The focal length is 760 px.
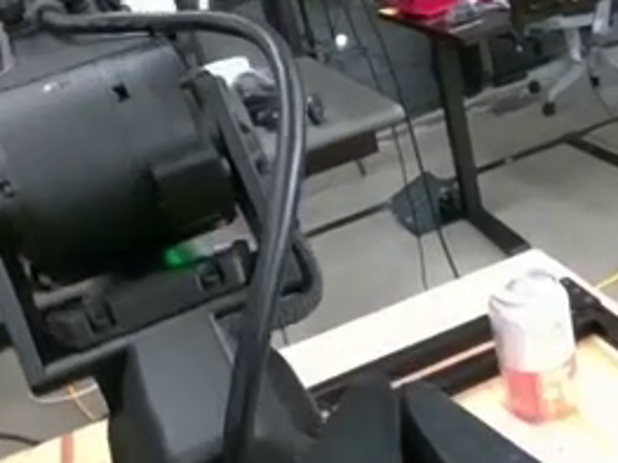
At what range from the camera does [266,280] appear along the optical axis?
170 millimetres

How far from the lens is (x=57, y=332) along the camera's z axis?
202 mm

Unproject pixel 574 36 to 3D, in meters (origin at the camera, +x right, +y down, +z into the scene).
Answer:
(1.229, -0.898, 3.515)

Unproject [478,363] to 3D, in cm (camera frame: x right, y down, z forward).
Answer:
(16.3, 12.7, 72.0)

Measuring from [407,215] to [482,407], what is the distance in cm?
232.4

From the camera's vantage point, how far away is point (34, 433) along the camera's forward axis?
232.9 cm

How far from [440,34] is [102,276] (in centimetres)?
232.8

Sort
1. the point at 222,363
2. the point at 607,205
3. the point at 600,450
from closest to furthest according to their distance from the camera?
the point at 222,363, the point at 600,450, the point at 607,205

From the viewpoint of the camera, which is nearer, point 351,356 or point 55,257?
point 55,257

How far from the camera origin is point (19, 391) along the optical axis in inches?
102.38

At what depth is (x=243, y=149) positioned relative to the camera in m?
0.218

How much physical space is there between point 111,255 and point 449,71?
2.600m

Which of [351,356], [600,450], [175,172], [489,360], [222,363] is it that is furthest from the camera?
[351,356]

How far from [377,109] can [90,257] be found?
89.8 centimetres

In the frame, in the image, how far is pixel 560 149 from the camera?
10.766 feet

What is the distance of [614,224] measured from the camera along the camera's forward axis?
102.00 inches

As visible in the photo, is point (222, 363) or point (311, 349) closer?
point (222, 363)

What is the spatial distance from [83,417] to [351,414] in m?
2.429

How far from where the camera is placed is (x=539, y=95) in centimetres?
358.0

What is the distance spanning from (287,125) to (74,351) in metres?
0.082

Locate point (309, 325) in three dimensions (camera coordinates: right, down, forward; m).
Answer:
(0.003, 0.313, 2.517)

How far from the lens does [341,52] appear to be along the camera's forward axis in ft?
11.678

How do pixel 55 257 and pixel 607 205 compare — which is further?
pixel 607 205
